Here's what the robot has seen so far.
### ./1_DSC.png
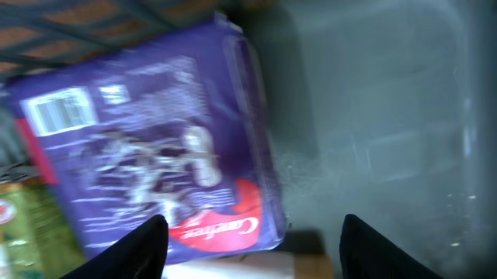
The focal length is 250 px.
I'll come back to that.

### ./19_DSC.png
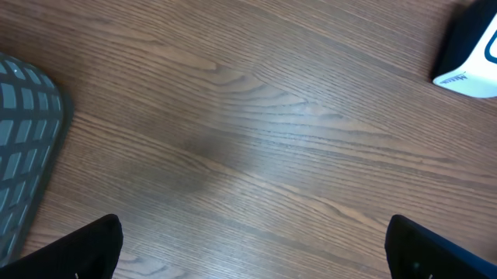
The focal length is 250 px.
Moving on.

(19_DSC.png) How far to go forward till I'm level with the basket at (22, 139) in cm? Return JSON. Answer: {"estimate_cm": 14}
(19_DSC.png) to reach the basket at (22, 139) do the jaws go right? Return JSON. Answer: {"estimate": false}
